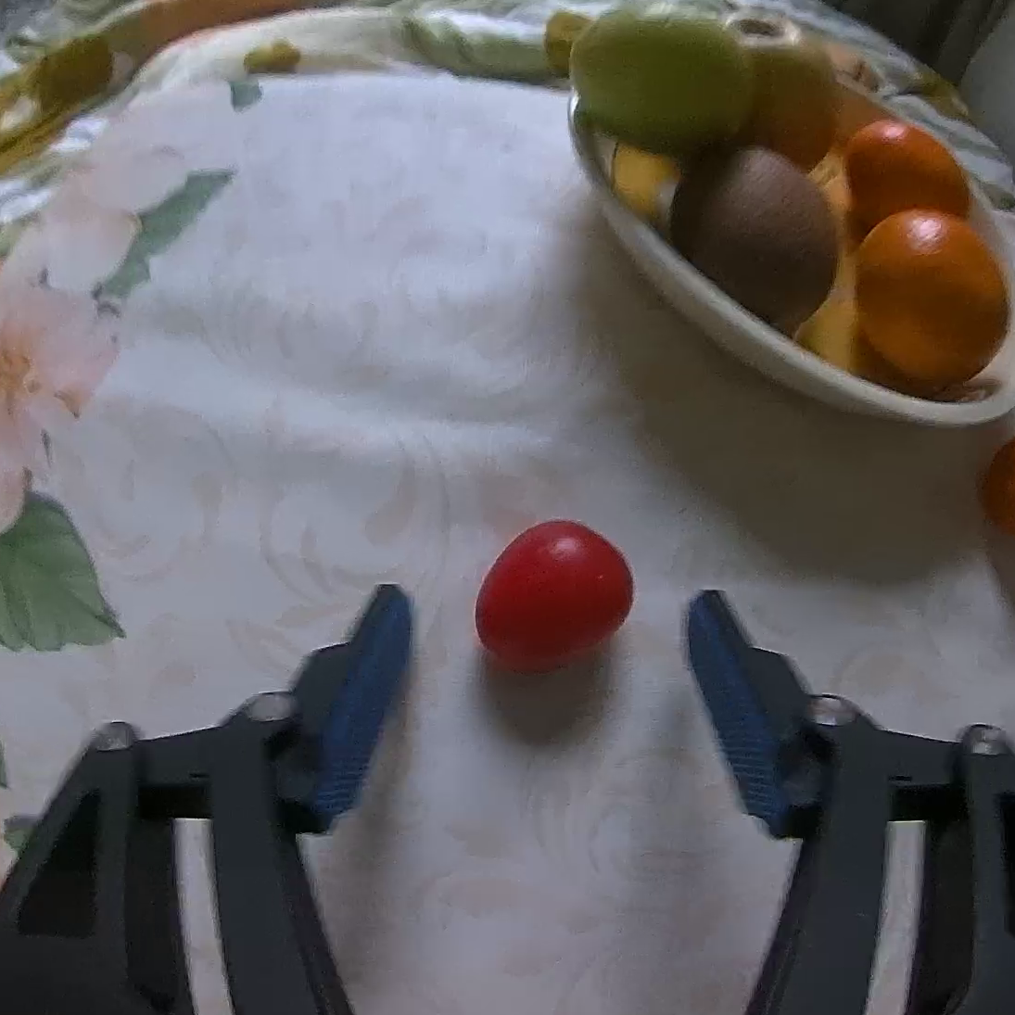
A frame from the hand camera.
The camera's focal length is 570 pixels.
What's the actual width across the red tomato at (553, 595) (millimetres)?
36 millimetres

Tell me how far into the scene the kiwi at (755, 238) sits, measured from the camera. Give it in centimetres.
13.5 centimetres

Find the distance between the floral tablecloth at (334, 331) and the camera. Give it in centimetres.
15.5 centimetres

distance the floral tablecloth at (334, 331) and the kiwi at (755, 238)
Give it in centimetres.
12.0 centimetres

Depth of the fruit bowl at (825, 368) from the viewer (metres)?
0.128 metres

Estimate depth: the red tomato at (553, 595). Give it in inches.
4.4 inches

